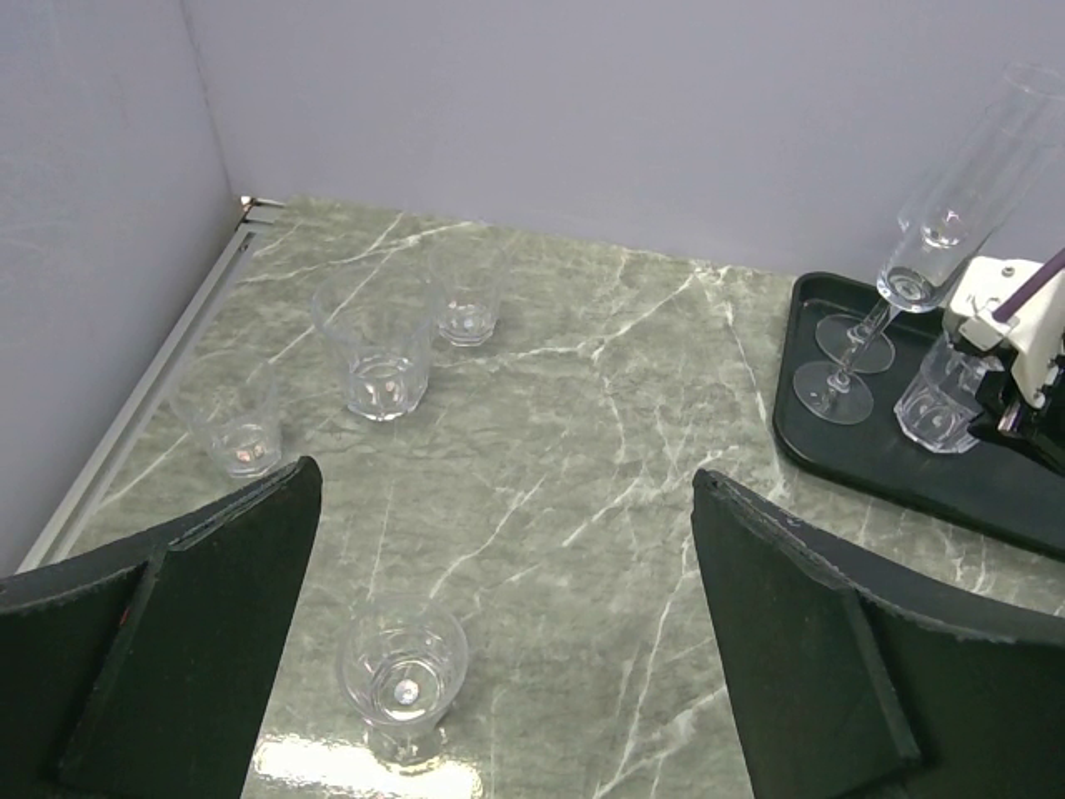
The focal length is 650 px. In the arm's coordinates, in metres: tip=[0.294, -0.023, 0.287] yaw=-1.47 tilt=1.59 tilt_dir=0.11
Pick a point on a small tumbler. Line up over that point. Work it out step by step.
Small tumbler: at (223, 398)
Spot straight below the gripper: (458, 758)
Offset right in the image: about -0.196 m
Offset up in the image: about 0.234 m
Image right, in the arm's axes = (cos(yaw), sin(yaw)) = (cos(-1.47), sin(-1.47)) = (0.101, -0.995)
Image up, in the arm's axes = (-sin(yaw), cos(yaw)) = (0.995, 0.101)
Move = offset right * image right + offset up * image up = -0.196 * (0.101, -0.995) + 0.234 * (0.995, 0.101) = (0.213, 0.219) m
Goal = tip + move = (0.294, -0.023) + (0.213, 0.219) = (0.507, 0.196) m
Distance to move = sqrt(0.213^2 + 0.219^2) = 0.305 m
Lined up before moving (within 0.02 m)? 0.305 >= 0.02, so no
